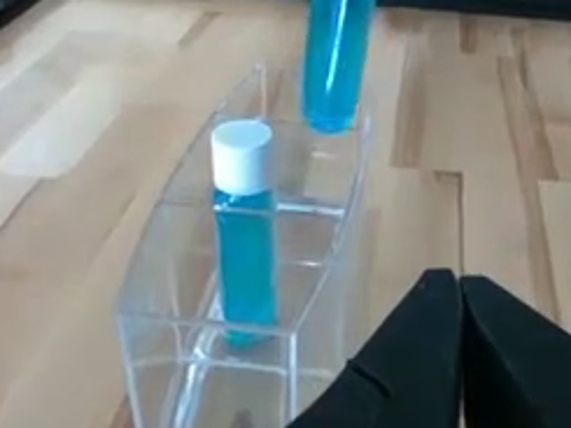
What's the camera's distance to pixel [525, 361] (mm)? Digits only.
75
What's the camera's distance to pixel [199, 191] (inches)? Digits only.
17.1
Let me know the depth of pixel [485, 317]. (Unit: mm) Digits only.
88
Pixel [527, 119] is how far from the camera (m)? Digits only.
0.501
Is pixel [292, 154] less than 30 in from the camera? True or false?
True.
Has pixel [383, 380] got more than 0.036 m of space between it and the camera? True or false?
True.
